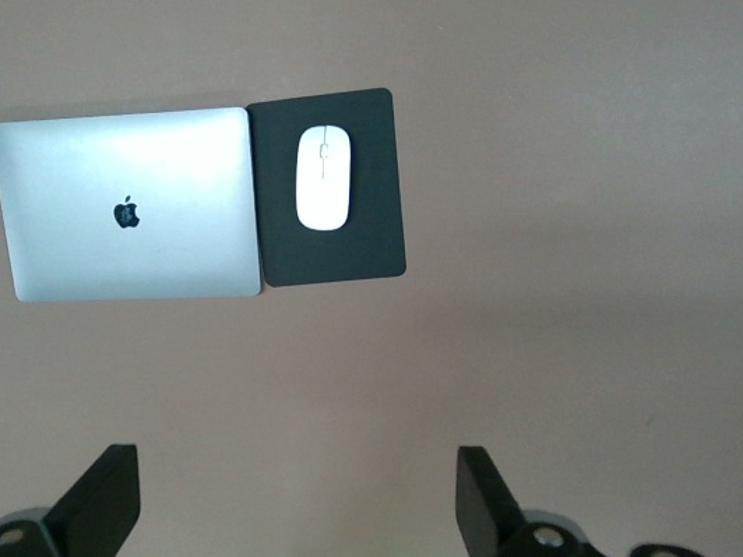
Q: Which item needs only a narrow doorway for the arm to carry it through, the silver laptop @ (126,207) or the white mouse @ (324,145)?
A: the white mouse
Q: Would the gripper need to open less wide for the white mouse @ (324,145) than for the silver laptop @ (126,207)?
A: yes
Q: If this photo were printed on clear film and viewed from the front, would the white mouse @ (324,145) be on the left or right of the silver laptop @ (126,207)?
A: right
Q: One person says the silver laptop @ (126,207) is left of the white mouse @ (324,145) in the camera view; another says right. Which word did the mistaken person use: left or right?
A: right
